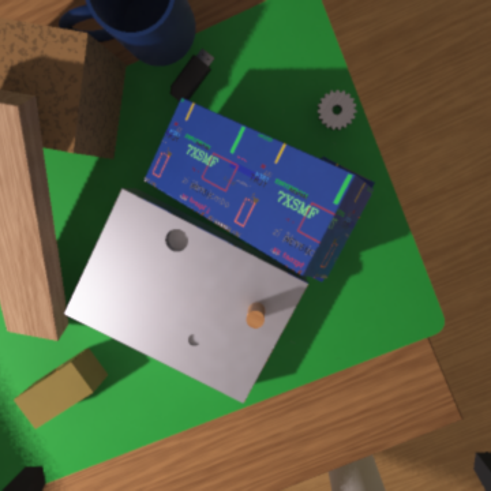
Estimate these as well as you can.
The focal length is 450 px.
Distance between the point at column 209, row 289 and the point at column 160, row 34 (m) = 0.211
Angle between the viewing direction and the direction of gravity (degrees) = 9
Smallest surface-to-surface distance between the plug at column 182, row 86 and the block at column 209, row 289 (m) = 0.090
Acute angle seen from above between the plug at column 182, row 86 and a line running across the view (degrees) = 52
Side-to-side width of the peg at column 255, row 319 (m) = 0.015
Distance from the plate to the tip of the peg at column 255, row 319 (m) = 0.028
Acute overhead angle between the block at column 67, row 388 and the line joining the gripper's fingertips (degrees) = 32
